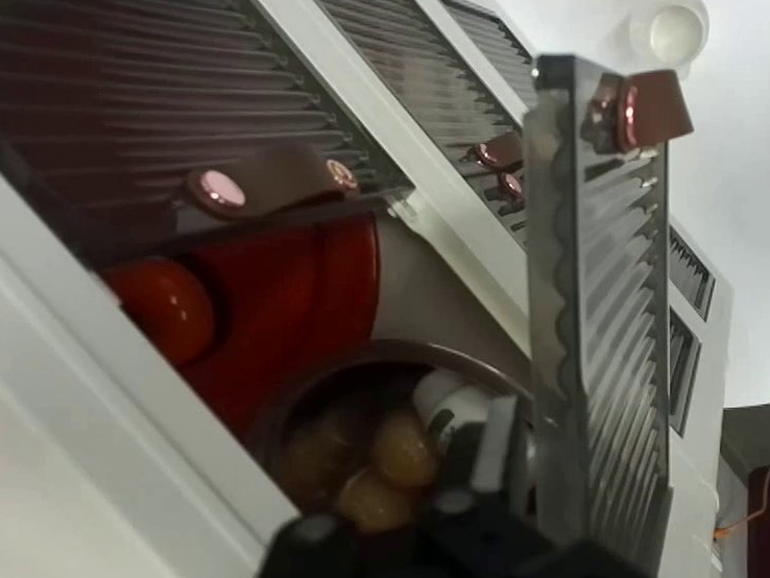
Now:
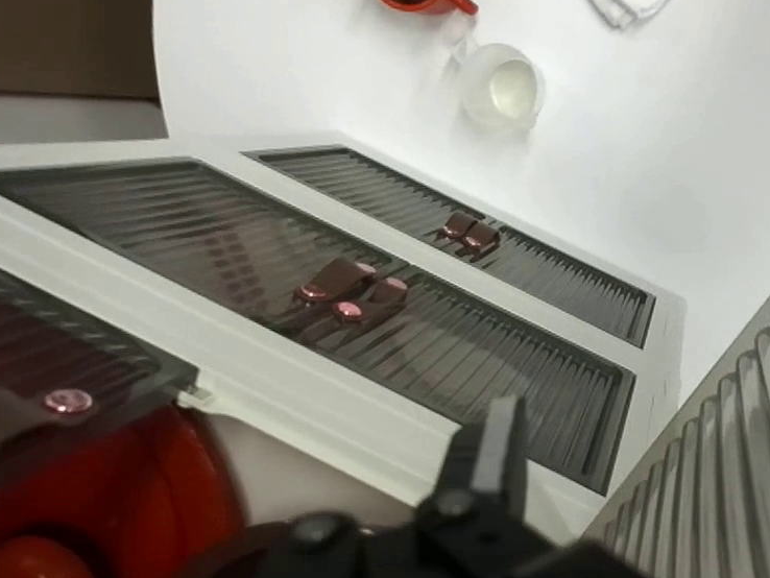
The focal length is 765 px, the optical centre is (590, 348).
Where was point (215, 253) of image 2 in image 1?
[413, 79]
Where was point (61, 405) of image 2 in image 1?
[335, 174]
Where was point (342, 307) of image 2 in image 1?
[508, 179]
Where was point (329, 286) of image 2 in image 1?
[500, 154]
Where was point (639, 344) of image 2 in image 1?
[703, 316]
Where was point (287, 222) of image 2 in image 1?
[456, 73]
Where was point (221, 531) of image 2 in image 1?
[351, 330]
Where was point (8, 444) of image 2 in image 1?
[305, 194]
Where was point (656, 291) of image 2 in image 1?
[716, 274]
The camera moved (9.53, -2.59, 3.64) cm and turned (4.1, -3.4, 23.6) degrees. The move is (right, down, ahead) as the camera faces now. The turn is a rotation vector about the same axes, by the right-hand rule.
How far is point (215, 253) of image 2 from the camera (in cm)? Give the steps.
In image 1: (413, 79)
Lens distortion: small
With the camera's turn undone = (413, 79) rotated by (-4.1, 3.4, -23.6) degrees = (383, 222)
Parallax in x = 383 - 215 = 168 px
Pixels from centre = 383 - 590 = -207 px
Depth = (focal length * move right - pixels from centre * move ahead) / parallax = (765 * 9.53 - (-207) * 3.64) / 168 = (7290.45 - (-753.48)) / 168 = 8043.93 / 168 = 47.9 cm
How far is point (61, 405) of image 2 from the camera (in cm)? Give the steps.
In image 1: (335, 174)
Lens distortion: small
With the camera's turn undone = (335, 174) rotated by (-4.1, 3.4, -23.6) degrees = (350, 336)
Parallax in x = 350 - 61 = 289 px
Pixels from centre = 350 - 590 = -240 px
Depth = (focal length * move right - pixels from centre * move ahead) / parallax = (765 * 9.53 - (-240) * 3.64) / 289 = (7290.45 - (-873.6)) / 289 = 8164.05 / 289 = 28.2 cm
